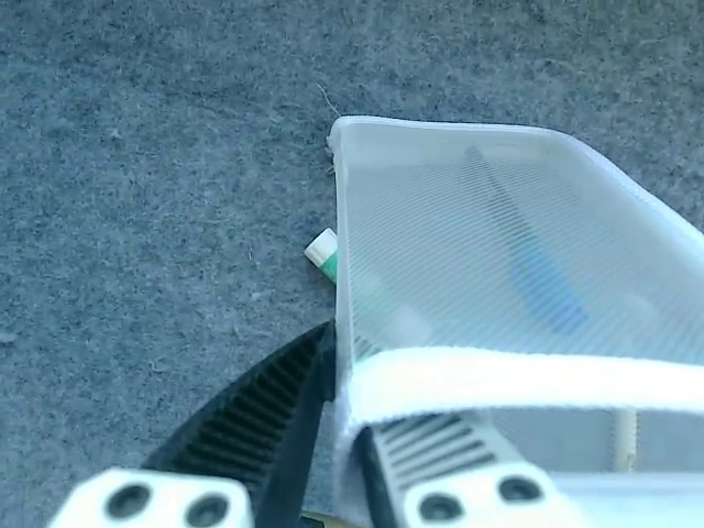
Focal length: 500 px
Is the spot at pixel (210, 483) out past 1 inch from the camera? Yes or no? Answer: yes
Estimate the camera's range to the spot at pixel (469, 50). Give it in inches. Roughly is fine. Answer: about 11 inches
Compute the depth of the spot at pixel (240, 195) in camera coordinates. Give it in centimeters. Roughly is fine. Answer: about 28 centimeters
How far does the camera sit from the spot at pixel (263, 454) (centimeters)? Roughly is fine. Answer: about 9 centimeters
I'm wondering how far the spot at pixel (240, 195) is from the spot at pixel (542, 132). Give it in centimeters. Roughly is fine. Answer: about 17 centimeters
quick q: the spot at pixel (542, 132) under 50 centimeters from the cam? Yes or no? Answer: yes
